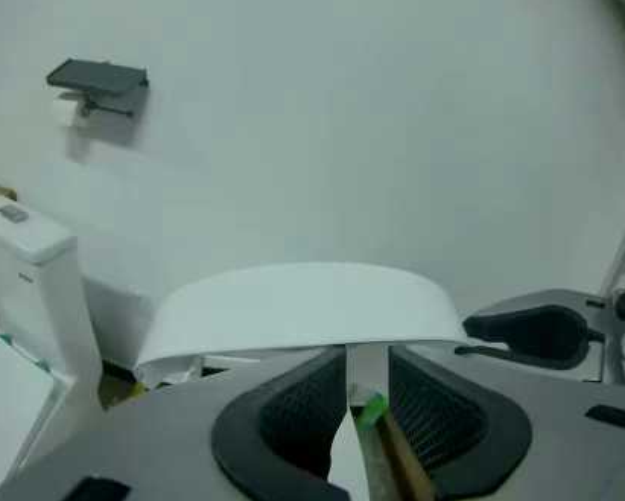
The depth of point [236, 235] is fifty-nine centimetres.
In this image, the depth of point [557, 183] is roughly fifty-six centimetres.
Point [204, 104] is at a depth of forty-seven centimetres.
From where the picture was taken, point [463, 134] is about fifty centimetres away.
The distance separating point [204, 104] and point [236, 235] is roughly thirty-two centimetres.
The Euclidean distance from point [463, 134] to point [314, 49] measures forty-five centimetres.
